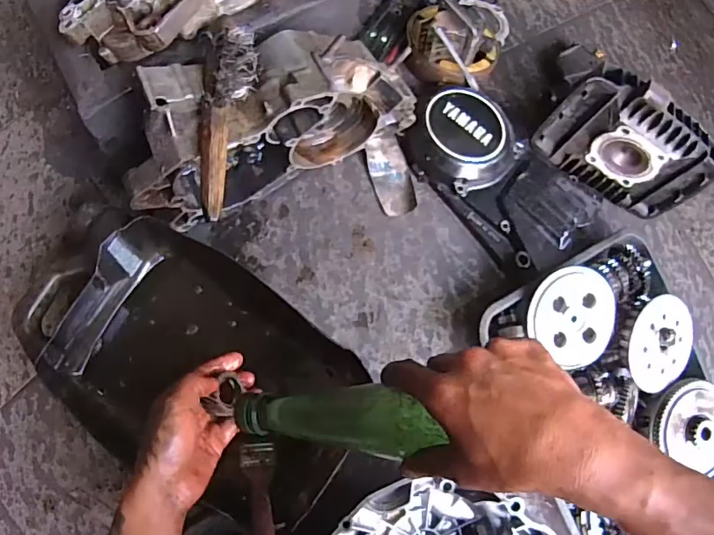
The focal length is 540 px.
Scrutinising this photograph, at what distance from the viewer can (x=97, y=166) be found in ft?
1.862

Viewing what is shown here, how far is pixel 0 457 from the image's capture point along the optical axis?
18.17 inches

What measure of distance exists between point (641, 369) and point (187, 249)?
50.6 centimetres

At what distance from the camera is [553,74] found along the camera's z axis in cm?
68.4

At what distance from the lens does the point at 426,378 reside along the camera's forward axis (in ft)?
1.000

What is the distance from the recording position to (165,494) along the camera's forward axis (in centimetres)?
35.3

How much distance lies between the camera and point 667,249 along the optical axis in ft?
2.169

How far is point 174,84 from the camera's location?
0.429 metres

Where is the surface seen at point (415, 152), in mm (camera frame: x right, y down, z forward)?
(66, -131, 604)

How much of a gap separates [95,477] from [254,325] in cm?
23.0

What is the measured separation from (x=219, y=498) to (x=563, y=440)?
1.200 ft

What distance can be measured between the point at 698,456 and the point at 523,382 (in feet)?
1.329

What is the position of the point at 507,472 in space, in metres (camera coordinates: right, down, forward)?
(0.079, 0.103, 0.257)

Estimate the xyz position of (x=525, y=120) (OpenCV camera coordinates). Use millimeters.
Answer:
(217, -197, 669)

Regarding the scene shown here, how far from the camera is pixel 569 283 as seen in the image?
0.544m

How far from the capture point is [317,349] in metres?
0.534

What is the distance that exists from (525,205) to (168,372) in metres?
0.425
